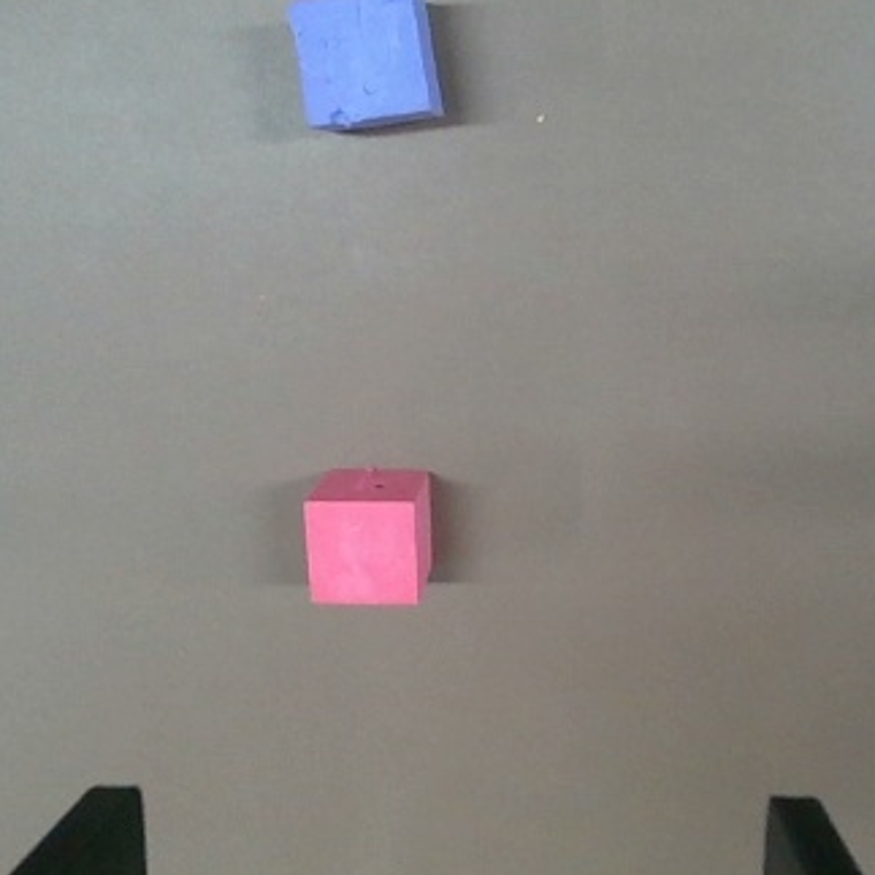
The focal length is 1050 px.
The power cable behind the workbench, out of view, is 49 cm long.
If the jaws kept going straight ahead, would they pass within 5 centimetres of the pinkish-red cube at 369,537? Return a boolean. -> False
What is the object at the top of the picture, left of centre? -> It is a blue block with a few small dents in its face.
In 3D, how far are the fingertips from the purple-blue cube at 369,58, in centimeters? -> 42.6
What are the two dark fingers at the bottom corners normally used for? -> They are gripper fingers, used for grasping and holding objects.
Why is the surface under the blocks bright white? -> The surface isn't bright white; it is a dull grey.
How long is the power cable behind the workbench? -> 49 cm
